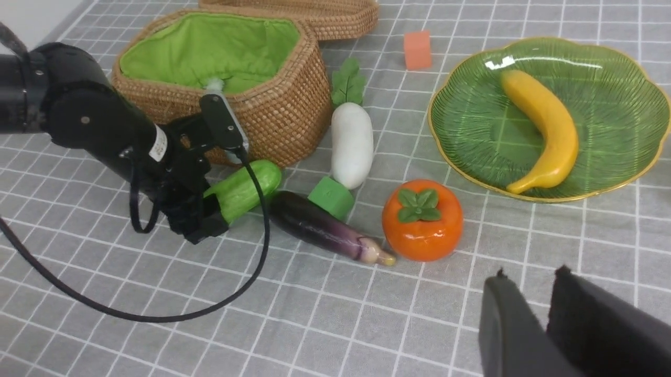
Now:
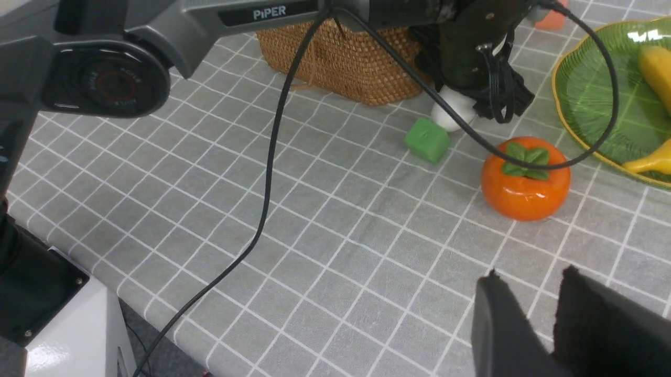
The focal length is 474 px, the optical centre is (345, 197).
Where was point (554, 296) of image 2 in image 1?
[474, 330]
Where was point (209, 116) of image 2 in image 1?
[104, 216]
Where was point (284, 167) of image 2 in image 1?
[190, 256]
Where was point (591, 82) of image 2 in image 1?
[466, 113]
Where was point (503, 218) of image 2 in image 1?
[412, 262]
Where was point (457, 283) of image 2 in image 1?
[382, 337]
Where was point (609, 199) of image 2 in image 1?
[503, 221]
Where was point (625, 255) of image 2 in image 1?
[528, 274]
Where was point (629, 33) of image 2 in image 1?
[486, 63]
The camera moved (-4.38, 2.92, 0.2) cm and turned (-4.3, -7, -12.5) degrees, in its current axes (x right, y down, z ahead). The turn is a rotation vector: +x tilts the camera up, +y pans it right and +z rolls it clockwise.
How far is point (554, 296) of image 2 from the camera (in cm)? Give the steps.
Same point in image 1: (474, 330)
Lens distortion: small
Without the rotation = (474, 330) rotated by (4.3, 7, 12.5) degrees = (506, 328)
Shift in x = 506 - 554 = -48 px
Pixels from centre = 506 - 345 = 161 px
Depth = (focal length * move right - pixels from centre * move ahead) / shift = (474 * (-4.38) - 161 * 0.2) / (-48) = (-2076.12 - 32.2) / (-48) = -2108.32 / (-48) = 43.9 cm
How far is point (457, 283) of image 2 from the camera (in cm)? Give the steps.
Same point in image 1: (382, 337)
Lens distortion: small
Without the rotation = (382, 337) rotated by (4.3, 7, 12.5) degrees = (412, 312)
Shift in x = 412 - 457 = -45 px
Pixels from centre = 412 - 345 = 67 px
Depth = (focal length * move right - pixels from centre * move ahead) / shift = (474 * (-4.38) - 67 * 0.2) / (-45) = (-2076.12 - 13.4) / (-45) = -2089.52 / (-45) = 46.4 cm
